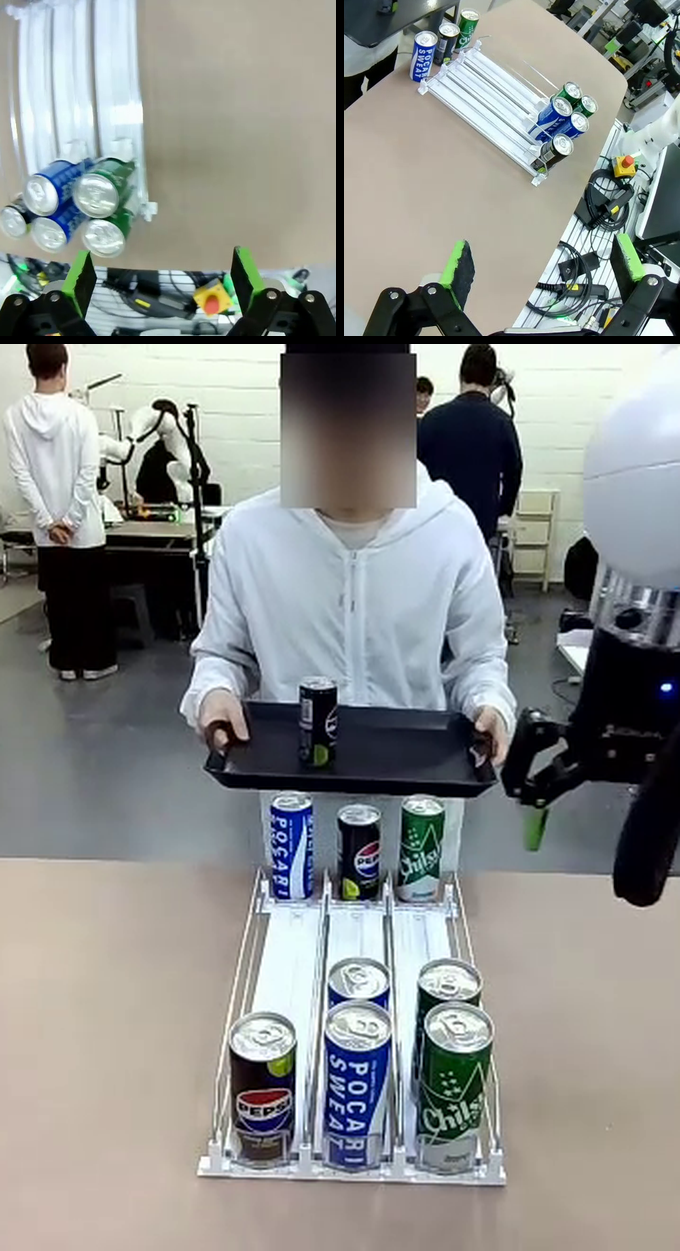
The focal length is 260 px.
The estimated depth of the point at (527,95) from the camera is 28.0 in.
In camera coordinates, the red stop button near (624,162) has a depth of 35.1 in.
The range from the camera to the point at (635,118) is 93.0 in.
Measured in 3D, the distance from the point at (576,67) to the red stop button near (624,162) is 15.3 in.
Between the point at (579,250) and the point at (548,314), the one lying at greater depth is the point at (579,250).
Taking depth into account, the point at (598,213) and the point at (579,250) are 6.0 in apart.
